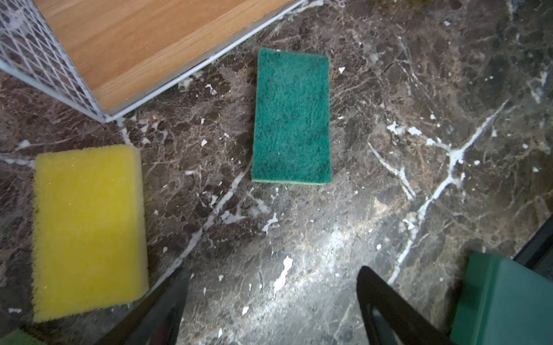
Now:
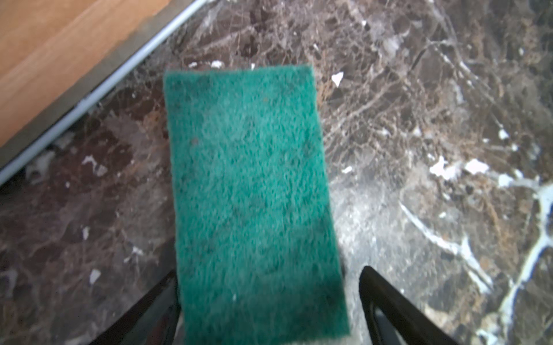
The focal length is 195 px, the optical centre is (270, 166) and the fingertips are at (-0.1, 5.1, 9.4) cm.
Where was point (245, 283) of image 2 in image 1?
[284, 148]
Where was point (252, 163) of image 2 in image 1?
[294, 96]
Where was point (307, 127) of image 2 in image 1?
[322, 85]
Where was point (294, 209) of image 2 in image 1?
[312, 120]
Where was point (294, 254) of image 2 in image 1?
[309, 140]
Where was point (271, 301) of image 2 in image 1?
[295, 158]
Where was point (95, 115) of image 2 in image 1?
[214, 65]
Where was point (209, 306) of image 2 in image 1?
[266, 155]
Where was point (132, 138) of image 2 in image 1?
[231, 79]
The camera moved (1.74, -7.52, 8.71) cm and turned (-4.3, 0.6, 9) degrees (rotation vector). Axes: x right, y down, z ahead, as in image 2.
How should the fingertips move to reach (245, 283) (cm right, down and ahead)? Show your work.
In image 1: (284, 148)
Lens distortion: small
Without the rotation = (284, 148) rotated by (4.3, -0.6, -9) degrees = (278, 131)
Disparity in y = 131 − 283 = -152 px
Pixels from centre = 131 − 166 = -35 px
Depth = (focal length × move down − pixels from centre × move ahead) / disparity = (195 × (-7.52) − (-35) × 8.71) / (-152) = (-1466.4 − (-304.85)) / (-152) = -1161.55 / (-152) = 7.6 cm
Right of the camera ≈ -1.0 cm
Down from the camera ≈ 4.3 cm
Offset = (right, down, depth) − fingertips = (-1.0, 4.3, 7.6) − (-0.1, 5.1, 9.4) = (-0.9, -0.8, -1.8) cm
Between the fingers? maybe
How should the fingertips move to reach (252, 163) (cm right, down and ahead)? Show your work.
In image 1: (294, 96)
Lens distortion: small, but non-square pixels can throw off triangulation
Estimated depth ≈ 8.7 cm
Right of the camera = (x − centre x) × depth / focal length = (252 − 270) × 8.7 / 195 = -0.8 cm
Down from the camera = (y − centre y) × depth / focal length = (163 − 166) × 8.7 / 195 = -0.1 cm
Offset = (right, down, depth) − fingertips = (-0.8, -0.1, 8.7) − (-0.1, 5.1, 9.4) = (-0.7, -5.2, -0.7) cm
Between the fingers? no
